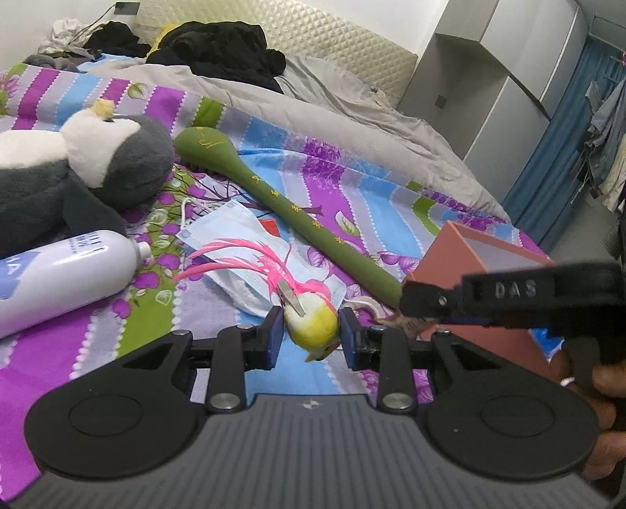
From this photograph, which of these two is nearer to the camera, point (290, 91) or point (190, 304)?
point (190, 304)

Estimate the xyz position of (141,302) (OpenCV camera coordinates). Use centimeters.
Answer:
(-15.4, 5.1, 22.8)

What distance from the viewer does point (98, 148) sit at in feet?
0.722

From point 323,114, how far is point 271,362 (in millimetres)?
605

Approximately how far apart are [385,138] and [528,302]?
622mm

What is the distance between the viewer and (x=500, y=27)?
110.9cm

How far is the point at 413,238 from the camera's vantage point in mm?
496

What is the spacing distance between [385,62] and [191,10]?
1.263 meters

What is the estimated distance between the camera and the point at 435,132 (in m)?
1.189

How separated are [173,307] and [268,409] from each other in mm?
210

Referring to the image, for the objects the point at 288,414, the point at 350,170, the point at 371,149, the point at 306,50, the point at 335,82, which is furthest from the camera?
the point at 306,50

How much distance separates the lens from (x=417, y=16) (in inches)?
57.89

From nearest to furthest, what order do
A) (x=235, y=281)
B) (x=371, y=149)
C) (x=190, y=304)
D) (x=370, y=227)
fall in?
(x=190, y=304) → (x=235, y=281) → (x=370, y=227) → (x=371, y=149)

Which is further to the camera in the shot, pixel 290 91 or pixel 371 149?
pixel 290 91

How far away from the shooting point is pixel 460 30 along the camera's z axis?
51.19 inches

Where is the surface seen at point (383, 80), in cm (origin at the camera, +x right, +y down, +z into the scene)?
(47.3, -109.9, 168.5)

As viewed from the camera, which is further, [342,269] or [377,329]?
[342,269]

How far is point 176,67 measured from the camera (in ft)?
1.683

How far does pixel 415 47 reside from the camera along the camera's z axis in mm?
1636

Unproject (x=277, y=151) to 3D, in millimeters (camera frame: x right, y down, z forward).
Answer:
(-61, -167, 501)

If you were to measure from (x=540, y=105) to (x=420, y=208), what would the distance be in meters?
1.999

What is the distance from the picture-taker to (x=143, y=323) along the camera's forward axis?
0.213 meters

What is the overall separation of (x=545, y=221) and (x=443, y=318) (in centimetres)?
239.0
